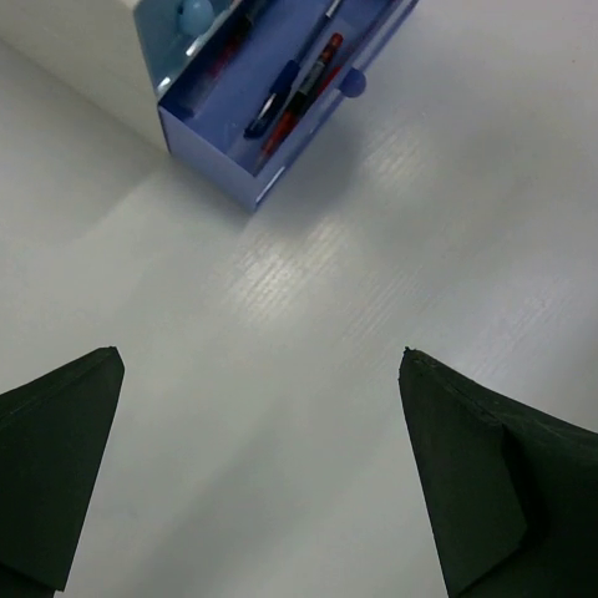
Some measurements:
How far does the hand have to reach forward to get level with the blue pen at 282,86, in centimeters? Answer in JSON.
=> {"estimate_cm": 27.2}
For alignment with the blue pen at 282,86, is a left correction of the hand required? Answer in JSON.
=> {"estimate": false}
